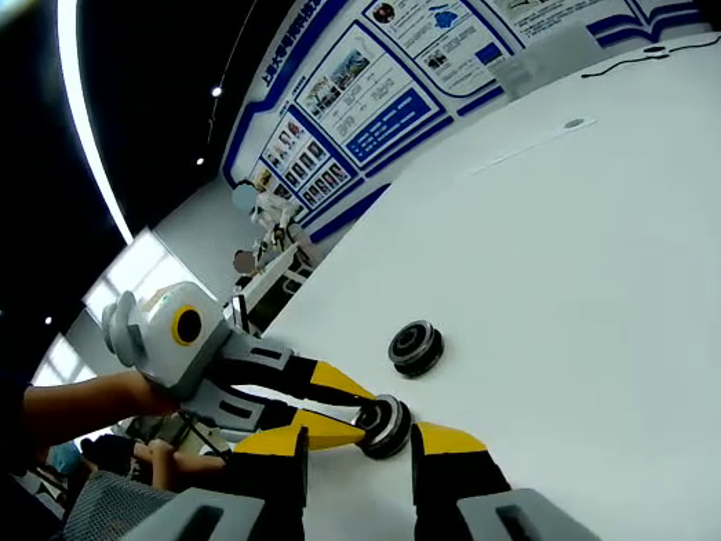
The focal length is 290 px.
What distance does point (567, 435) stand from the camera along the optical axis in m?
0.09

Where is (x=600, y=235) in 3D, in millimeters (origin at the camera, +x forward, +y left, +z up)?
(164, -180, 30)

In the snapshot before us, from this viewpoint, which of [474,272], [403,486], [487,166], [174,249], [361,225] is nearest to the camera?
[403,486]

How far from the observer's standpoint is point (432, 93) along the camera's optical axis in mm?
1935

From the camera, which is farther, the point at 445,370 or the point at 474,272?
the point at 474,272

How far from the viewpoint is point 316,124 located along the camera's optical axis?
106.63 inches

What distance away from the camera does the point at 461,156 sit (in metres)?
0.65

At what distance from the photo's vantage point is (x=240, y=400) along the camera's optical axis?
0.17 metres

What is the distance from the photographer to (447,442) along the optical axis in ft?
0.27

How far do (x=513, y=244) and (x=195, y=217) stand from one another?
461.2cm

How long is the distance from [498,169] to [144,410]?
554mm

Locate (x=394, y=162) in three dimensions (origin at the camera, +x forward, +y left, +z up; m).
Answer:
(2.637, -0.326, 1.034)

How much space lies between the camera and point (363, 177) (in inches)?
116.93

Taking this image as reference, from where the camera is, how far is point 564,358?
12.7cm

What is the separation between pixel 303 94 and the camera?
8.142ft

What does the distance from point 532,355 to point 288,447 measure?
0.465 feet

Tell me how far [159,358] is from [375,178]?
115.86 inches

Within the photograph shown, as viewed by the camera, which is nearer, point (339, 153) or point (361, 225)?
point (361, 225)

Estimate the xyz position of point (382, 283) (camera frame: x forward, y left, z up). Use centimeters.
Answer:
(39.6, -3.0, -1.8)

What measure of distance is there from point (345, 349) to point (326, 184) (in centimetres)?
319.6

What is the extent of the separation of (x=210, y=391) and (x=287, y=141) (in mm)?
3376

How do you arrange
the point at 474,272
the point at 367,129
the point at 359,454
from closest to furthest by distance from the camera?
the point at 359,454 → the point at 474,272 → the point at 367,129

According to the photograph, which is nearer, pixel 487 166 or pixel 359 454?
pixel 359 454
